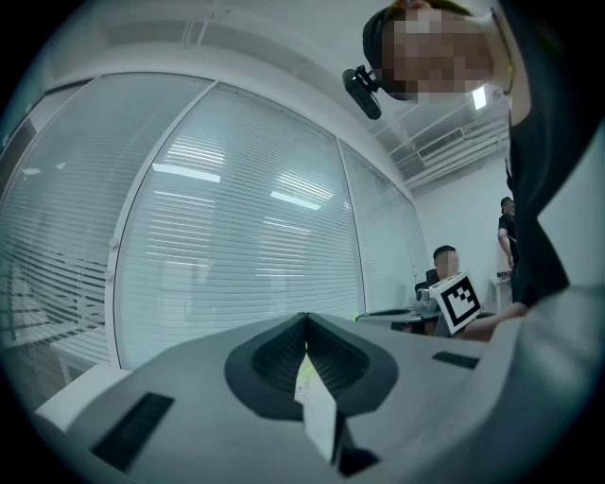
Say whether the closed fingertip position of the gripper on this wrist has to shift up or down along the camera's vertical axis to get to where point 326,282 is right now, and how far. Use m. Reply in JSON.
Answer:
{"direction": "down", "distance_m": 0.151}

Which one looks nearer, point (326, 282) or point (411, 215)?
point (326, 282)

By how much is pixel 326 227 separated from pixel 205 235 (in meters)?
0.584

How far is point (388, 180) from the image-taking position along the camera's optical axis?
1756 mm

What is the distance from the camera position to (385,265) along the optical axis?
3.359 ft

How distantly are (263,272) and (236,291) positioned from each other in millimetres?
120

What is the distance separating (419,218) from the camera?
7.544 feet

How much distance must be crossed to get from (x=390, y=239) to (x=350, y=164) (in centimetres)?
78.5

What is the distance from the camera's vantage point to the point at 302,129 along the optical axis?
3.111ft

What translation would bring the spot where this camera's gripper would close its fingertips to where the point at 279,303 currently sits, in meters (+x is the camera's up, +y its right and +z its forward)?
(-0.194, -0.099, 0.418)

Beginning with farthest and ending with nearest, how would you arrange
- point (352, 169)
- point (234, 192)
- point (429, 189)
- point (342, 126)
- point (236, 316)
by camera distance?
point (429, 189) > point (342, 126) > point (352, 169) > point (234, 192) > point (236, 316)

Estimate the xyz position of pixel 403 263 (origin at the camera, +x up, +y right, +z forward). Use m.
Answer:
(-0.225, 1.010, 1.255)

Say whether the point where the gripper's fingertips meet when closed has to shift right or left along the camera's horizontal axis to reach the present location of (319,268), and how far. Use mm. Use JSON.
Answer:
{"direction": "right", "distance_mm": 76}

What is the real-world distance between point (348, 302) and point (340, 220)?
48.5 centimetres

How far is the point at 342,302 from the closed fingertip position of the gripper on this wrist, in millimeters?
688

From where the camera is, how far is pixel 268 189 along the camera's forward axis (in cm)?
64.0

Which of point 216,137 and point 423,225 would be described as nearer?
point 216,137

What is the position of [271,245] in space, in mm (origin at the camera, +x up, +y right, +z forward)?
(-18, -127, 578)

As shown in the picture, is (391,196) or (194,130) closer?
(194,130)

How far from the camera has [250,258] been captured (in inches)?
20.22

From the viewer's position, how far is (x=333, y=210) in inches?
33.66

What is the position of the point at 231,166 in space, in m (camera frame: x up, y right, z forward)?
(0.333, -0.320, 0.558)

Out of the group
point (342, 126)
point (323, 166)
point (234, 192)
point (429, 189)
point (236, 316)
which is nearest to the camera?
point (236, 316)

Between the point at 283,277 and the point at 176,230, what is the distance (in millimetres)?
431

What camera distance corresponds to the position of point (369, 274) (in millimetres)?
873

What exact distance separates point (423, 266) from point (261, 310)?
92.10 inches

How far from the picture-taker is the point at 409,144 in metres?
2.081
